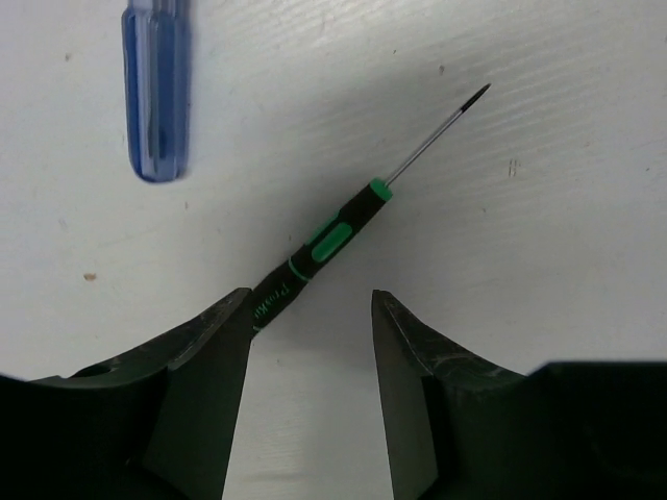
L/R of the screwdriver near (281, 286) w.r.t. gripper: left
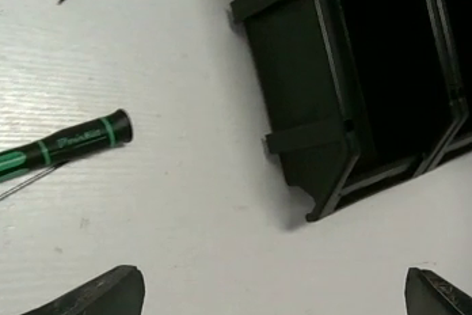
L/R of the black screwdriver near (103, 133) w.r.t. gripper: left
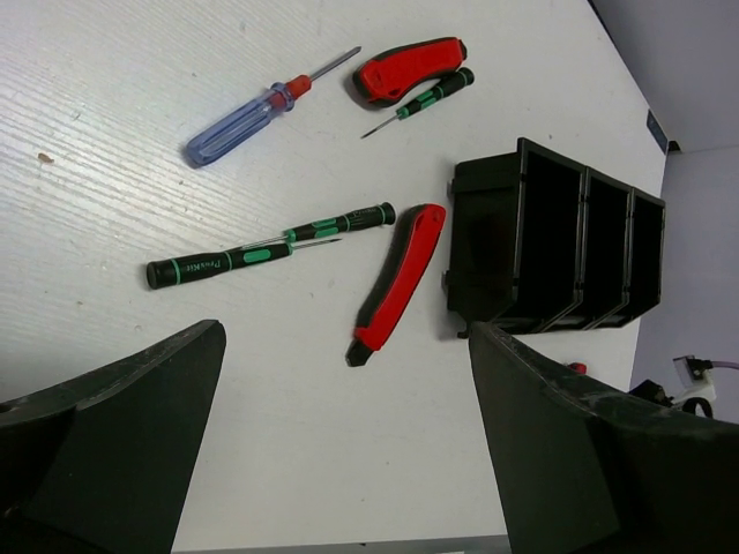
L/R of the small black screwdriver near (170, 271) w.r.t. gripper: left
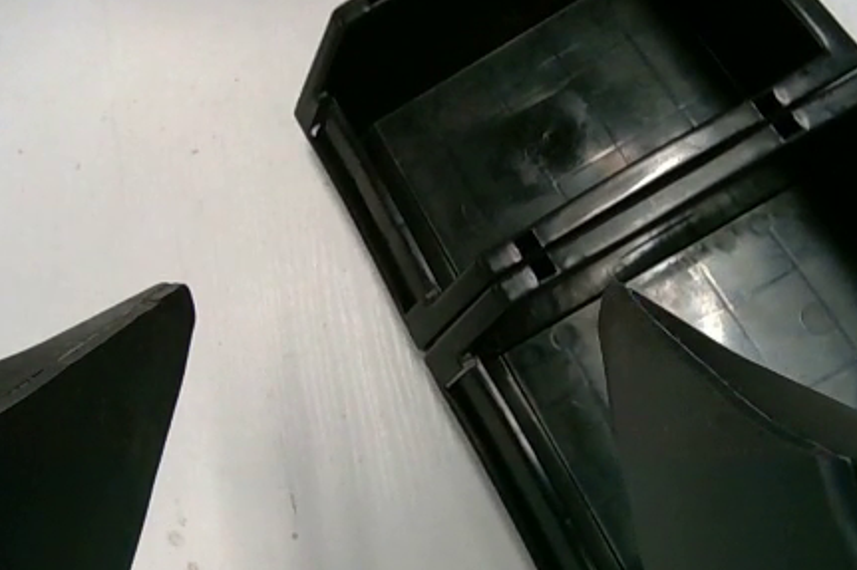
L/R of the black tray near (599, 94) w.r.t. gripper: right
